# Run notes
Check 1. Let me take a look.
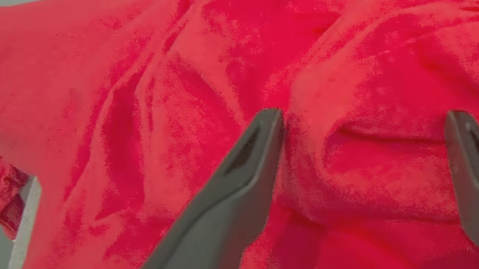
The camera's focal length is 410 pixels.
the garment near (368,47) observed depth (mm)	106
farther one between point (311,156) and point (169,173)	point (169,173)
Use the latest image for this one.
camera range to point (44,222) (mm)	174
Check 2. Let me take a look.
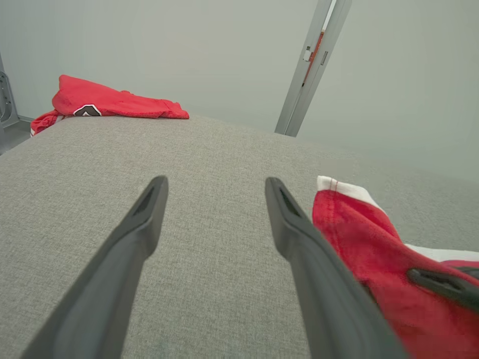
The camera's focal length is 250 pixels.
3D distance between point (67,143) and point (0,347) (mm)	245
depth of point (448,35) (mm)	626
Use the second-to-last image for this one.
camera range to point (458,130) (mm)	84
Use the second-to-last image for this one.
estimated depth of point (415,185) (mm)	95
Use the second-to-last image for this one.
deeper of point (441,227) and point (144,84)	point (144,84)
